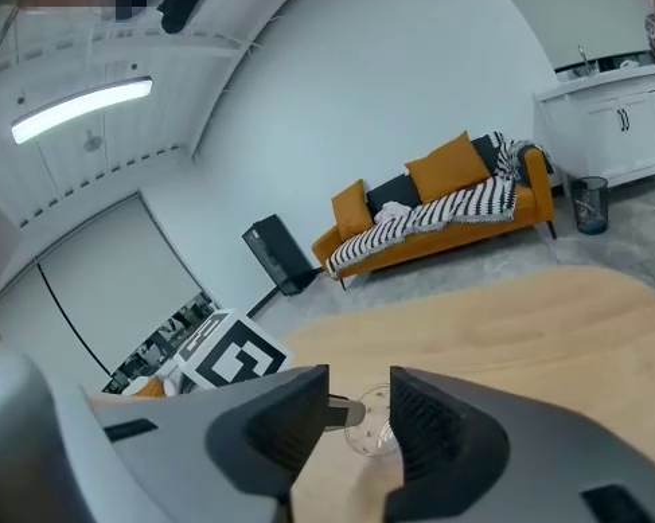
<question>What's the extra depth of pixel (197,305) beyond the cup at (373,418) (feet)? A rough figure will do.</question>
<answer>Depth difference is 8 ft.</answer>
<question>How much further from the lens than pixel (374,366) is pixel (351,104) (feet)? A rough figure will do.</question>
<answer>Roughly 4 ft.</answer>
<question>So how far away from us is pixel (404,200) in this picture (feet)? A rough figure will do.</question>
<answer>Roughly 5 ft.</answer>
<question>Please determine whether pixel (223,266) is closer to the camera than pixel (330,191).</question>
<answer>no</answer>
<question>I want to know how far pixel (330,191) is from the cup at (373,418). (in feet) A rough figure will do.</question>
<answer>It's about 7 ft.</answer>
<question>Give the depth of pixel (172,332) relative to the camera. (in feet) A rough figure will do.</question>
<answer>Somewhere near 8 ft.</answer>
